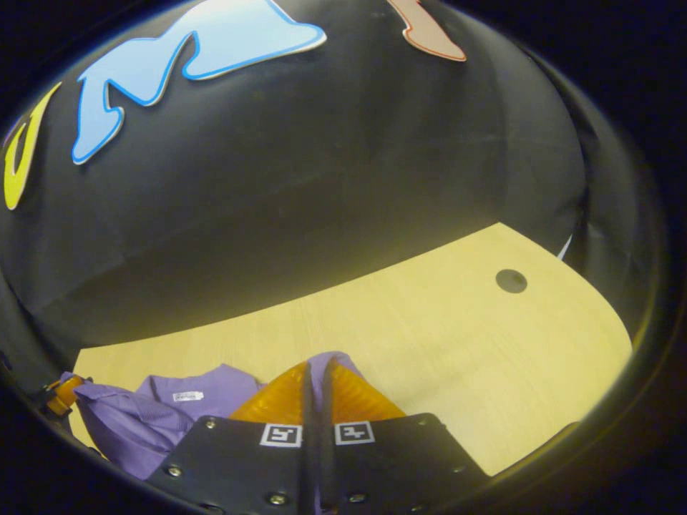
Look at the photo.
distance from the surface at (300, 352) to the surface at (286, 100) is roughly 0.315 metres
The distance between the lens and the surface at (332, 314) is 0.296 metres.
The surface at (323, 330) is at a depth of 0.275 metres.
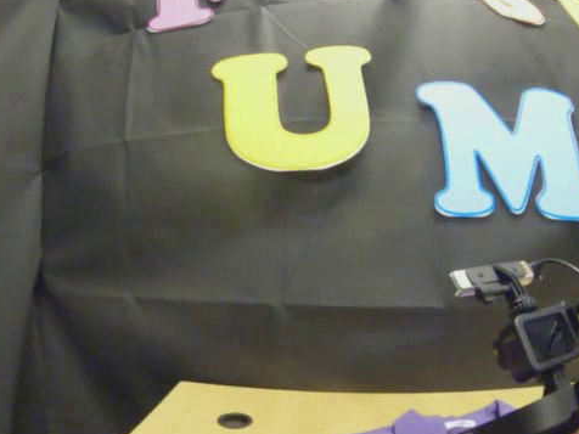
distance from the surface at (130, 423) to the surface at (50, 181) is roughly 0.828 metres
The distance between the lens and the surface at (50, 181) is 0.966 metres.
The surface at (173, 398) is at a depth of 0.617 metres.
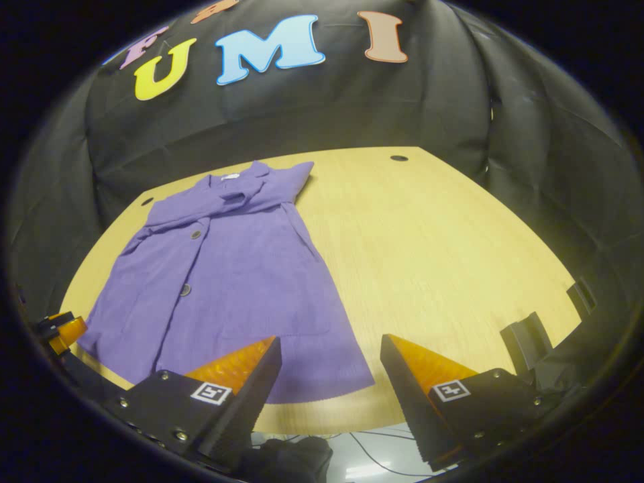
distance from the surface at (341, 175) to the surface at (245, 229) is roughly 0.269 metres
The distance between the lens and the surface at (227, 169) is 0.646 metres.
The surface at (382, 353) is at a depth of 0.135 metres.
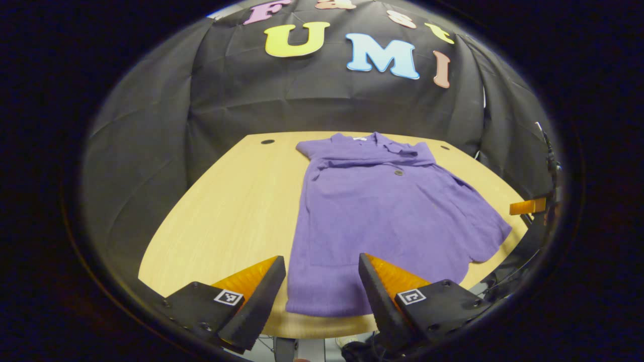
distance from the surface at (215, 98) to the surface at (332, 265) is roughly 1.074 metres
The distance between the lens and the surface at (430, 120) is 0.729 metres.
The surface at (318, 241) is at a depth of 0.227 metres.
